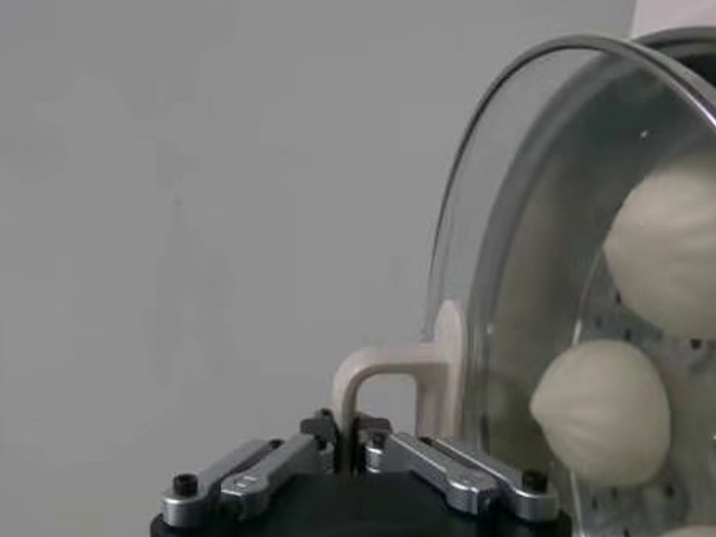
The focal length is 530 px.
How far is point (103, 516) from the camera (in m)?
0.55
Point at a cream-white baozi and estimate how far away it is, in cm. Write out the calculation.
Pixel: (601, 407)
Edge pixels: (549, 446), (662, 385)
Size in the image = sqrt((662 - 549)**2 + (446 - 385)**2) = 128 px
True size ~ 6.2 cm
Distance = focal length * true size / size in the image = 530 * 6.2 / 128 = 25.7 cm
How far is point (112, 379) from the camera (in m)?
0.53
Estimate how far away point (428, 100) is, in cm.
50.0
